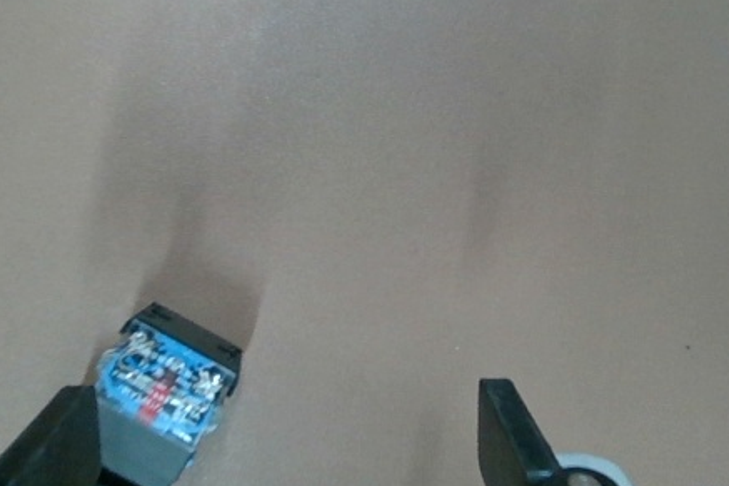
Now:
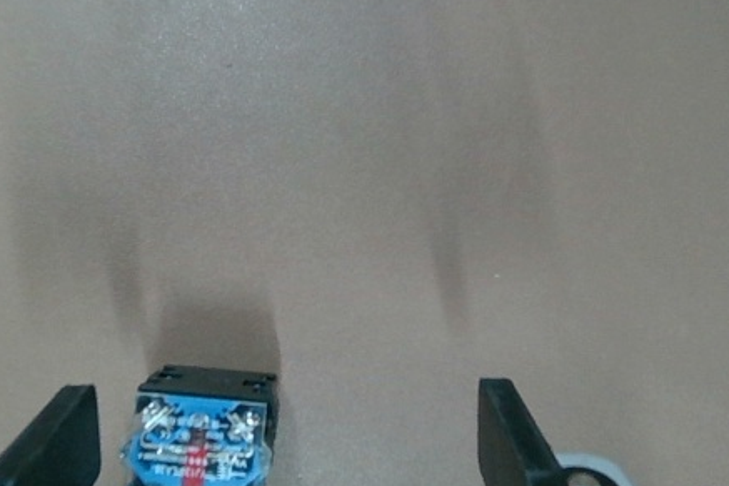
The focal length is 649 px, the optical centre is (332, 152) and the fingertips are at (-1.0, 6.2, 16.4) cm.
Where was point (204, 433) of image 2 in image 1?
[175, 377]
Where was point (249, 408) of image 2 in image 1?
[219, 372]
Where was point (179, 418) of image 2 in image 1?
[160, 355]
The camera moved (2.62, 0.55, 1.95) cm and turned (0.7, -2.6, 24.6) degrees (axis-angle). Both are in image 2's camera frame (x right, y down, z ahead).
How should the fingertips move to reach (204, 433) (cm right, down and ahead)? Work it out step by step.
Same point in image 1: (175, 377)
Lens distortion: small
Corrected for the turn = (175, 377) rotated by (-0.7, 2.6, -24.6) degrees = (313, 423)
Parallax in x = 313 - 204 = 109 px
Pixels from centre = 313 - 332 = -19 px
Depth = (focal length * move right - pixels from centre * move ahead) / parallax = (649 * 2.62 - (-19) * 1.95) / 109 = (1700.38 - (-37.05)) / 109 = 1737.43 / 109 = 15.9 cm
Right of the camera = (x - centre x) * depth / focal length = (204 - 332) * 15.9 / 649 = -3.1 cm
Down from the camera = (y - centre y) * depth / focal length = (433 - 152) * 15.9 / 649 = 6.9 cm
Offset = (right, down, depth) - fingertips = (-3.1, 6.9, 15.9) - (-1.0, 6.2, 16.4) = (-2.1, 0.7, -0.5) cm
Would the fingertips close on that exact spot? maybe
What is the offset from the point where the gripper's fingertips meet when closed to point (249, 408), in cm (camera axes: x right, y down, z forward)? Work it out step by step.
Same point in image 1: (219, 372)
Lens distortion: small
Corrected for the turn = (219, 372) rotated by (-0.7, 2.6, -24.6) degrees = (351, 401)
Parallax in x = 351 - 249 = 102 px
Pixels from centre = 351 - 332 = 19 px
Depth = (focal length * move right - pixels from centre * move ahead) / parallax = (649 * 2.62 - 19 * 1.95) / 102 = (1700.38 - 37.05) / 102 = 1663.33 / 102 = 16.3 cm
Right of the camera = (x - centre x) * depth / focal length = (249 - 332) * 16.3 / 649 = -2.1 cm
Down from the camera = (y - centre y) * depth / focal length = (408 - 152) * 16.3 / 649 = 6.4 cm
Offset = (right, down, depth) - fingertips = (-2.1, 6.4, 16.3) - (-1.0, 6.2, 16.4) = (-1.1, 0.2, -0.1) cm
Would the fingertips close on that exact spot? yes
